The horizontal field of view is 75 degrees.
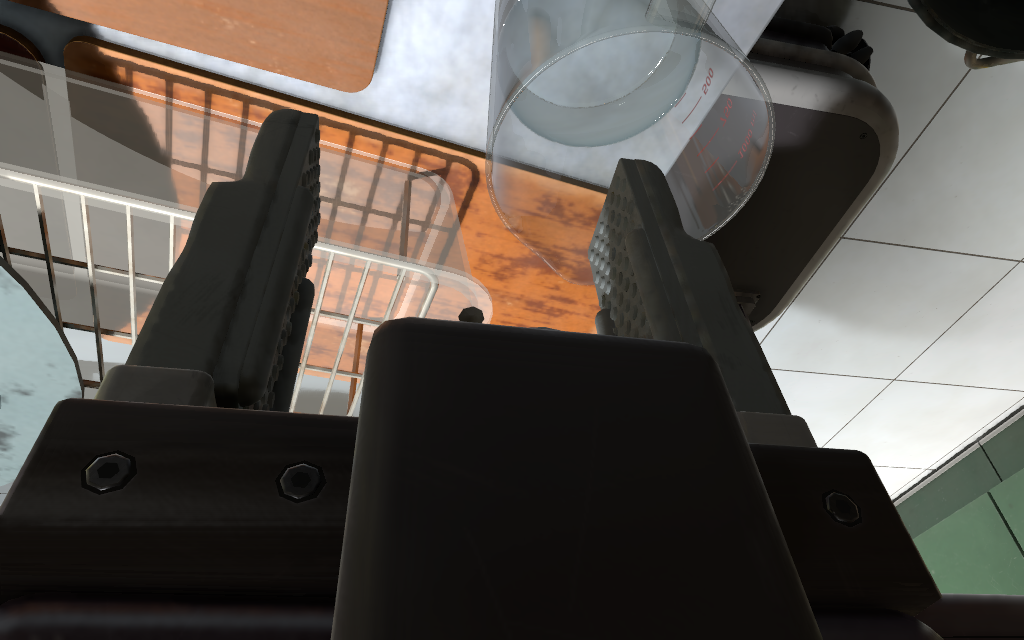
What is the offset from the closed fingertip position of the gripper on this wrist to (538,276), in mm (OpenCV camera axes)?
(31, -4, 366)

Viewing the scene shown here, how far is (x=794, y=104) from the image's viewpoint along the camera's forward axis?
0.74m

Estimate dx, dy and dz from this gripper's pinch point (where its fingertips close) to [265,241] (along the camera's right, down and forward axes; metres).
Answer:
(-0.029, 0.018, -0.047)

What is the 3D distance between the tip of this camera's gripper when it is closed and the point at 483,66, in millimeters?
269

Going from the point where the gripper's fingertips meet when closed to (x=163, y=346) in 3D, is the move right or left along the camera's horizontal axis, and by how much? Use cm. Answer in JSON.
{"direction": "left", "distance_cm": 3.5}

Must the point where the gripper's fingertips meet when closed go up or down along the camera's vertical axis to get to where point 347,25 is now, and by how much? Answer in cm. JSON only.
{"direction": "up", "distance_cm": 12.9}

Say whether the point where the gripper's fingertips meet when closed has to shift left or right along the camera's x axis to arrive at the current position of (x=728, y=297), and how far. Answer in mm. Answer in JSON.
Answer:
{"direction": "right", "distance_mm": 50}

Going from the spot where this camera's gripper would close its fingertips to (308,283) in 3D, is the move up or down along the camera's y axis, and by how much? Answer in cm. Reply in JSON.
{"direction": "down", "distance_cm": 2.3}

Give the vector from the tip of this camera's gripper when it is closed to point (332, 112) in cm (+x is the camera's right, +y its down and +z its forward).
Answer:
(-9.9, -9.6, 25.2)

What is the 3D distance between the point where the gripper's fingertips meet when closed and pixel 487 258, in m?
0.35

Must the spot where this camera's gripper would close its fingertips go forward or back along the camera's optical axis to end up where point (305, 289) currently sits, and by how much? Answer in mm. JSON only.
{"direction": "back", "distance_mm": 21}

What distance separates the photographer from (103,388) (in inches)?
3.16

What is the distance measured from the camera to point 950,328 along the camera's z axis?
1.47 meters

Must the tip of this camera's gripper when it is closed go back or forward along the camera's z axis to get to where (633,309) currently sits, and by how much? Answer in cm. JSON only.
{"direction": "back", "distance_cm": 2.4}

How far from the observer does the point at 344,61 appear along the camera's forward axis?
1.235ft

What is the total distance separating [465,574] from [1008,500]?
6.991ft

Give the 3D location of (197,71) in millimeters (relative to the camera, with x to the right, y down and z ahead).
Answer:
(-181, -143, 384)

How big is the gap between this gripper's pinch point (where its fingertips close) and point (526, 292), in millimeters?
380

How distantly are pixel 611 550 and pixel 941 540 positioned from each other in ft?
7.48

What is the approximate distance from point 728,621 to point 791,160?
84.7 cm
